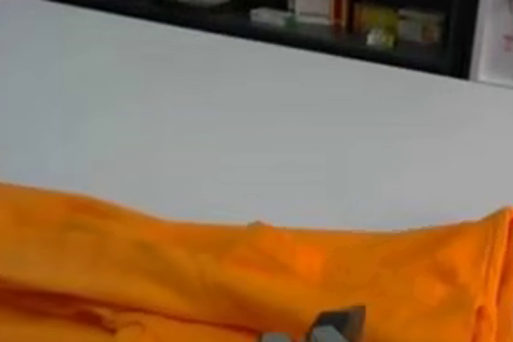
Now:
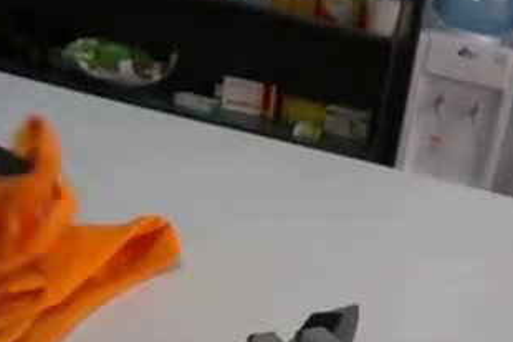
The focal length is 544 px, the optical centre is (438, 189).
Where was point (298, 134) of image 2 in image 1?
[372, 42]
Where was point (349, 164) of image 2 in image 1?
[416, 79]
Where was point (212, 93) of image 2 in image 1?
[286, 6]
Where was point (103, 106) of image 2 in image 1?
[178, 36]
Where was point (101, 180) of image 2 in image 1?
[181, 114]
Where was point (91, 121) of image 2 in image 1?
[168, 53]
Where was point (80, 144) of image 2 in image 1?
[160, 78]
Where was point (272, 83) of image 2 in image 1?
out of view
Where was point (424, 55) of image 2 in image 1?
out of view
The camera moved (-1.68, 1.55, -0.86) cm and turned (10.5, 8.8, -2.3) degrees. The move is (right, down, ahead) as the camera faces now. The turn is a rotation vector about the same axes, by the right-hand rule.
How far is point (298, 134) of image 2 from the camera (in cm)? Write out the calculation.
Match in image 1: (372, 42)
Lens distortion: small
Without the rotation = (372, 42) rotated by (-10.5, -8.8, 2.3) degrees = (292, 138)
Disparity in x = 292 - 298 = -6 px, too small to triangulate
Estimated depth ≈ 175.6 cm
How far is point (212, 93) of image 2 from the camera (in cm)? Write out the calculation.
Match in image 1: (286, 6)
Lens distortion: small
Without the rotation = (286, 6) rotated by (-10.5, -8.8, 2.3) degrees = (206, 97)
Disparity in x = 206 - 212 = -6 px, too small to triangulate
Estimated depth ≈ 200.8 cm
